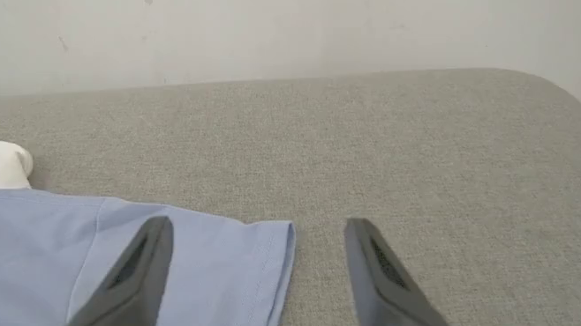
Query: camera to the spot at pixel (x=276, y=74) distance pls
Result: 61 cm
Query: The spot at pixel (x=114, y=131): less than 18 cm from camera?
Result: no
Query: From this vantage point, how far off is the spot at pixel (x=158, y=48)?
Result: 57 cm
Query: From this vantage point, how far off is the spot at pixel (x=18, y=82)?
Result: 59 cm
Query: Which object, the spot at pixel (x=577, y=203) or the spot at pixel (x=161, y=116), has more distance to the camera?
Result: the spot at pixel (x=161, y=116)
